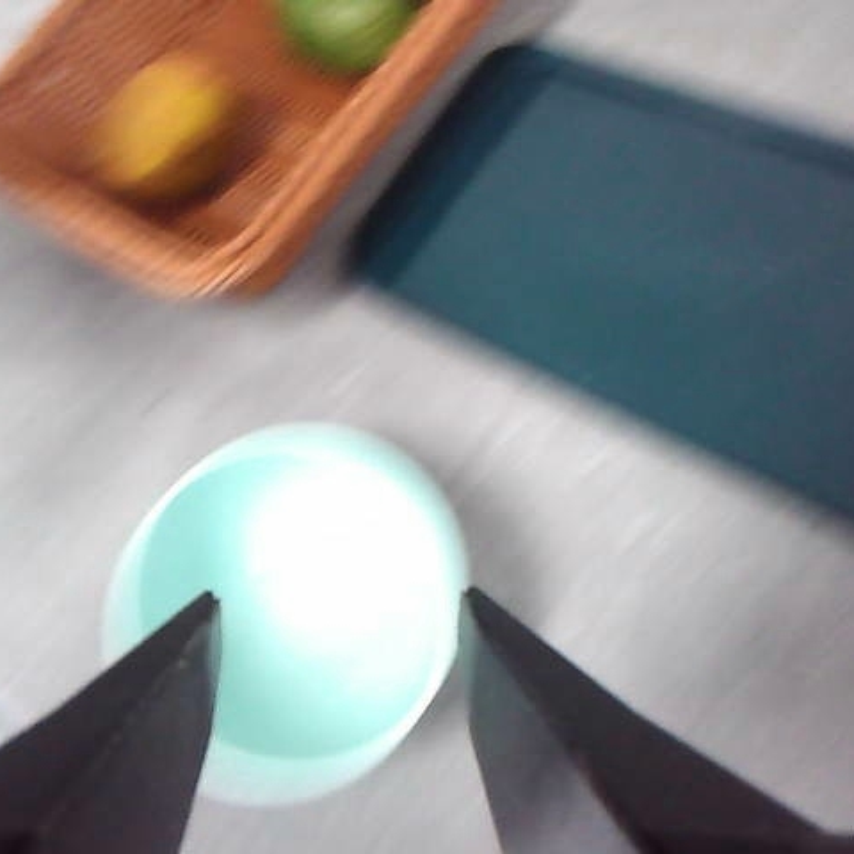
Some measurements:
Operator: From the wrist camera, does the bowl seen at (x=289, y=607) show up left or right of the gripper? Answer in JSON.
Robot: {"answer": "left"}
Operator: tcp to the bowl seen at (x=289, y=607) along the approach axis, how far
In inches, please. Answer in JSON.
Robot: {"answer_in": 6.7}
